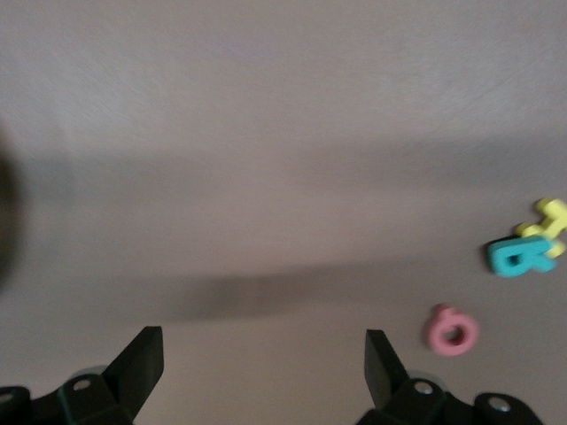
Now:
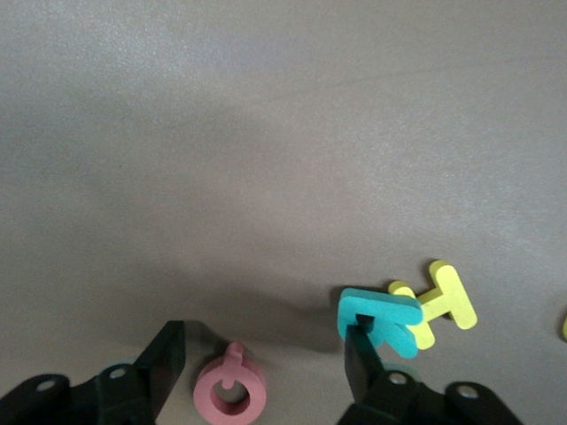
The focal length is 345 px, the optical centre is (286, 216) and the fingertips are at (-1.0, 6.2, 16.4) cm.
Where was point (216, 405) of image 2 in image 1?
[446, 342]
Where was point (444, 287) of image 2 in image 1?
[558, 213]
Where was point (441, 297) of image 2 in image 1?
[558, 220]
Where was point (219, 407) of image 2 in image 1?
[449, 343]
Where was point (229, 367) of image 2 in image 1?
[445, 319]
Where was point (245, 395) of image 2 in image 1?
[462, 331]
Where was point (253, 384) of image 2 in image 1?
[466, 322]
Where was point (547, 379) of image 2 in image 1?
out of view
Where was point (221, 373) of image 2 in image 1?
[441, 323]
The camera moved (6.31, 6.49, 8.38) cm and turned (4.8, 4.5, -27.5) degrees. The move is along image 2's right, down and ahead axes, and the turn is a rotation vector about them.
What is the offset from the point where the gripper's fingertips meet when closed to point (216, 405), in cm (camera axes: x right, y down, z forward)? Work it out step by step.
Match in image 1: (446, 342)
Lens distortion: small
With the camera's turn undone = (446, 342) rotated by (-4.8, -4.5, 27.5) degrees = (338, 426)
Parallax in x = 338 − 216 = 122 px
Pixels from centre = 338 − 286 = 52 px
Depth = (focal length × move right − pixels from centre × move ahead) / parallax = (345 × 6.31 − 52 × 8.38) / 122 = (2176.95 − 435.76) / 122 = 1741.19 / 122 = 14.3 cm
Right of the camera = (x − centre x) × depth / focal length = (216 − 286) × 14.3 / 345 = -2.9 cm
Down from the camera = (y − centre y) × depth / focal length = (405 − 216) × 14.3 / 345 = 7.8 cm
From the fingertips = (right, down, depth) − fingertips = (-2.9, 7.8, 14.3) − (-1.0, 6.2, 16.4) = (-1.9, 1.6, -2.1) cm
Would closing now pinch that exact spot? maybe
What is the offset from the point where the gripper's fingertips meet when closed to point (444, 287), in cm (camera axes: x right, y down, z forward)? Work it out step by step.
Match in image 1: (558, 213)
Lens distortion: small
With the camera's turn undone = (558, 213) rotated by (-4.8, -4.5, 27.5) degrees = (487, 356)
Parallax in y = 356 − 287 = 69 px
Pixels from centre = 356 − 216 = 140 px
Depth = (focal length × move down − pixels from centre × move ahead) / parallax = (345 × 6.49 − 140 × 8.38) / 69 = (2239.05 − 1173.2) / 69 = 1065.85 / 69 = 15.4 cm
Right of the camera = (x − centre x) × depth / focal length = (444 − 286) × 15.4 / 345 = 7.1 cm
Down from the camera = (y − centre y) × depth / focal length = (287 − 216) × 15.4 / 345 = 3.2 cm
From the fingertips = (right, down, depth) − fingertips = (7.1, 3.2, 15.4) − (-1.0, 6.2, 16.4) = (8.1, -3.0, -1.0) cm
Would closing now pinch that exact spot? no
